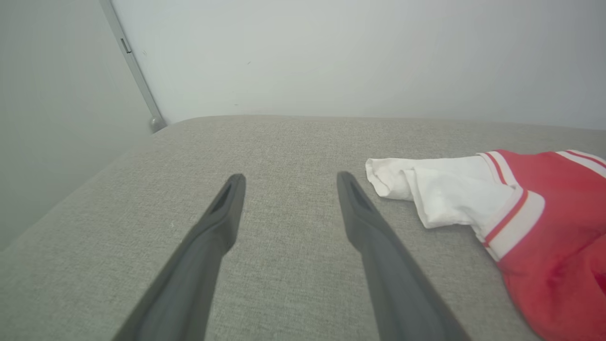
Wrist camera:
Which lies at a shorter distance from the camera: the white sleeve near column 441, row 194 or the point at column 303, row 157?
the white sleeve near column 441, row 194
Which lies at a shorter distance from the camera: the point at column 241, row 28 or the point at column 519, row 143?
the point at column 519, row 143
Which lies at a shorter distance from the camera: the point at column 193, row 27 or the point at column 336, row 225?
the point at column 336, row 225
